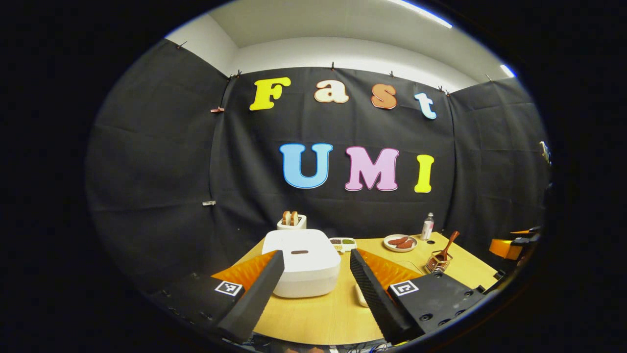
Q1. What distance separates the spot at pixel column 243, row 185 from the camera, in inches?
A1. 38.3

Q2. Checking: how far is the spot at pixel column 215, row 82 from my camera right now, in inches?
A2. 31.9

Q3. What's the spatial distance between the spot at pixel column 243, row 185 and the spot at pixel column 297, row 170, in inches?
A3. 15.0

